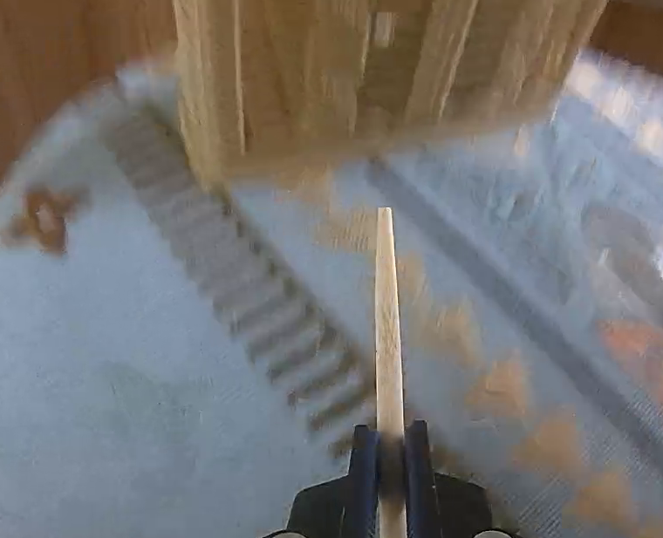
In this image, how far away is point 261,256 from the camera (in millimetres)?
202

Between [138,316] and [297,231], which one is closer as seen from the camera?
[138,316]

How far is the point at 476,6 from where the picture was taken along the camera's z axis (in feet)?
0.585

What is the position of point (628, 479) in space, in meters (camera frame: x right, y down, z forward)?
(0.105, 0.074, 0.159)

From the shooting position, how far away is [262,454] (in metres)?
0.159

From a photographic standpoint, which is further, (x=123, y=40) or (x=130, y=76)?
(x=123, y=40)

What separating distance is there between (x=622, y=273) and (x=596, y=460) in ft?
0.295

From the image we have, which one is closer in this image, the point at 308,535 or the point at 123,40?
the point at 308,535

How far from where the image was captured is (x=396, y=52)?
0.187m

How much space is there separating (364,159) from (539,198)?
0.082m

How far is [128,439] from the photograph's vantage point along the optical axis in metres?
0.159

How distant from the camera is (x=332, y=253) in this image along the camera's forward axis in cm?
20.5

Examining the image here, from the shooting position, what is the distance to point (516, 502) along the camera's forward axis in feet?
0.506

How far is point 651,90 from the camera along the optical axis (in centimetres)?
30.4

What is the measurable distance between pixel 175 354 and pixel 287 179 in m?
0.088

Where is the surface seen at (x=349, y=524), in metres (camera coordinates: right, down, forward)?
(0.002, 0.044, 0.086)

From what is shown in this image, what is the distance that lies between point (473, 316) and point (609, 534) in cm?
9.5
